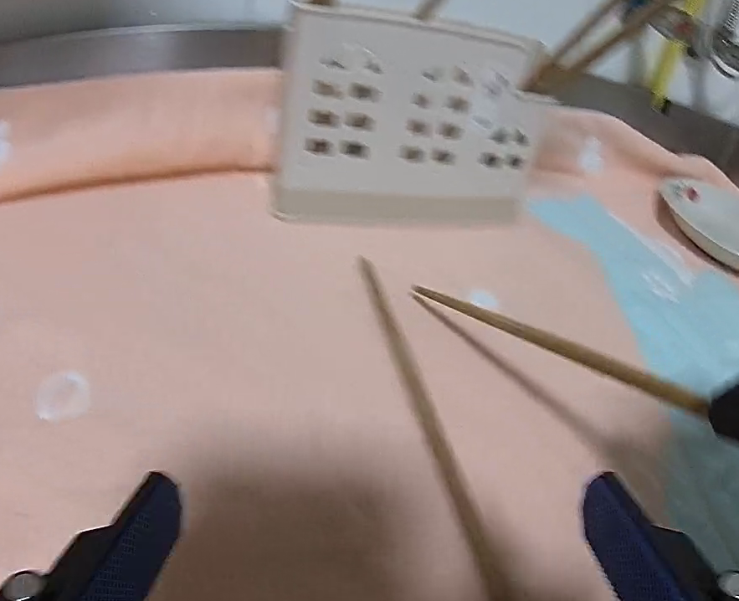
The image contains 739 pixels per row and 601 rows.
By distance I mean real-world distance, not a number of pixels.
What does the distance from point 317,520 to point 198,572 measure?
47mm

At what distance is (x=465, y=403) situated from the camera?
0.231 m

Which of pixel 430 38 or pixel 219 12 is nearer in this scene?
pixel 430 38

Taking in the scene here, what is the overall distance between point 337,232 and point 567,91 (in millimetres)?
297

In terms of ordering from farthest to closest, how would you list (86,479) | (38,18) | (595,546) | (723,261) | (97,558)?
(723,261)
(38,18)
(86,479)
(595,546)
(97,558)

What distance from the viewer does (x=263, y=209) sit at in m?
0.347

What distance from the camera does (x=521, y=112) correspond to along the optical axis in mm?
333

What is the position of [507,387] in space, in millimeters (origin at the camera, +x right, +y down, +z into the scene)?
(68, 42, 245)

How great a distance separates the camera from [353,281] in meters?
0.295

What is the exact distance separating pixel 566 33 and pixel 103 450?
0.519m

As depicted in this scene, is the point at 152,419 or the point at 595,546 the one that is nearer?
the point at 595,546

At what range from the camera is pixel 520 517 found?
184 mm

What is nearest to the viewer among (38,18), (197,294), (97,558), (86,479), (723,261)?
(97,558)

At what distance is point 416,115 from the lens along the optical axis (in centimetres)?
31.4

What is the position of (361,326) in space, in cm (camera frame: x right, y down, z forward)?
(-0.4, 1.3, 26.4)

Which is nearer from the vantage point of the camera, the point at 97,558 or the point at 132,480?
the point at 97,558

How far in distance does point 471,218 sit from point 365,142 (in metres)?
0.106

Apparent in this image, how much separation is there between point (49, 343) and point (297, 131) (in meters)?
0.190

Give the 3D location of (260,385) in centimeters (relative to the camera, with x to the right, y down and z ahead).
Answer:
(-4.8, 3.7, 22.1)

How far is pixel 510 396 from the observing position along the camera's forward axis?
0.785ft

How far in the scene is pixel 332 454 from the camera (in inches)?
7.75

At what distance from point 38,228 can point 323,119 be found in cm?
20.3

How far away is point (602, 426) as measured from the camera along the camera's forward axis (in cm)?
23.2
